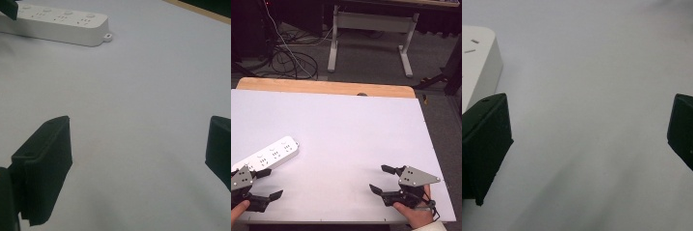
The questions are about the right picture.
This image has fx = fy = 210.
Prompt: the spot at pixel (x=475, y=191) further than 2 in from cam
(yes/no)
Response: yes

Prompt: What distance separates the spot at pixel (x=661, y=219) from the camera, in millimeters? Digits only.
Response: 119

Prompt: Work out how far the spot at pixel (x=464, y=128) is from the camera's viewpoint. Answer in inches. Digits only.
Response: 2.7

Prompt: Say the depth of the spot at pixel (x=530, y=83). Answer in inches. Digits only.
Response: 7.3

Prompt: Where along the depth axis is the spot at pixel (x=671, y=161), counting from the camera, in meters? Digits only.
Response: 0.145

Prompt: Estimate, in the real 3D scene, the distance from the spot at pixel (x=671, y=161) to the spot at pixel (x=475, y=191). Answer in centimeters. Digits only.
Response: 12.5

